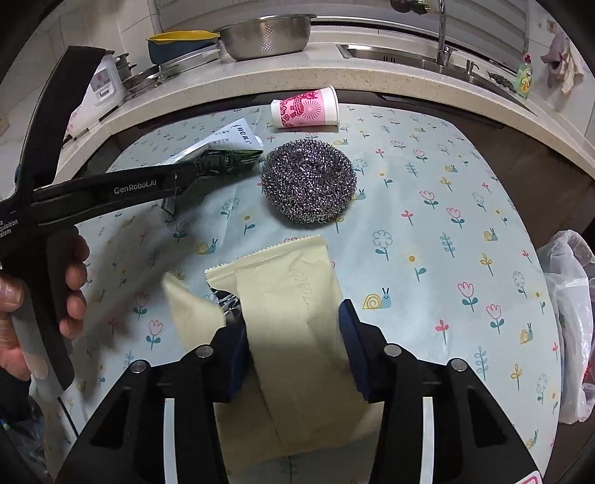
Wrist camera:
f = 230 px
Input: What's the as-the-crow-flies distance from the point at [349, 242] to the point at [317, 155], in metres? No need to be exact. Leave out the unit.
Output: 0.07
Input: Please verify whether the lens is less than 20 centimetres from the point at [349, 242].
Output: yep
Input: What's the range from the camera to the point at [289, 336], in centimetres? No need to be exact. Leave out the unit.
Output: 10
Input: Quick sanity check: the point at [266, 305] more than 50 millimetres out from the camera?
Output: yep
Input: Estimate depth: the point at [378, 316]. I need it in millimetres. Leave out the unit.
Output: 135
